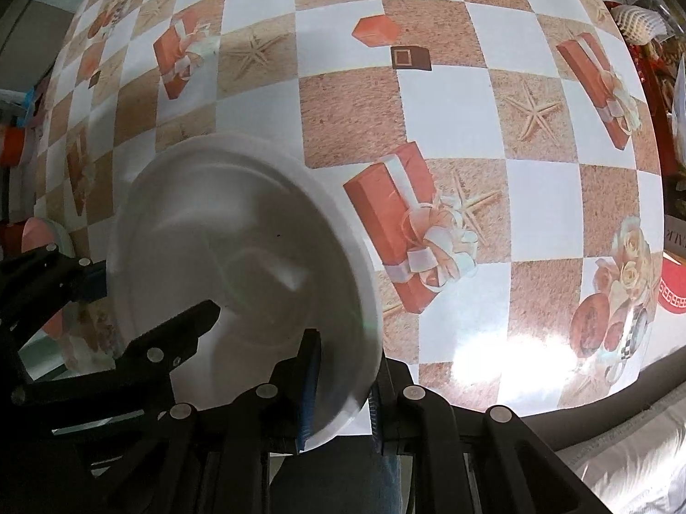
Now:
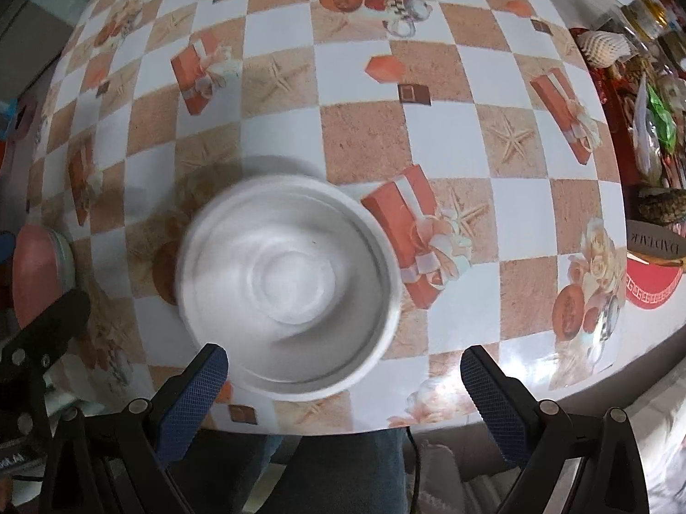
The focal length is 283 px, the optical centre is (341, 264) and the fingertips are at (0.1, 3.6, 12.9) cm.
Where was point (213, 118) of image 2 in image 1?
[190, 100]
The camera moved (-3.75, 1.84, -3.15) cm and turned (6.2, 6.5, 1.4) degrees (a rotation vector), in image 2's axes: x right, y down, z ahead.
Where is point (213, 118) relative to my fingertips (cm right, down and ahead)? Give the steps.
Same point in image 1: (190, 100)
Lens distortion: too large to triangulate
Depth ≈ 22.3 cm
Right of the camera ≈ -12.2 cm
Down from the camera ≈ -13.9 cm
From the fingertips = (right, down, depth) - fingertips = (-12.2, -13.9, 22.3) - (0.1, 3.6, 12.9) = (-12.3, -17.5, 9.4) cm
Would the fingertips close on that exact spot? no
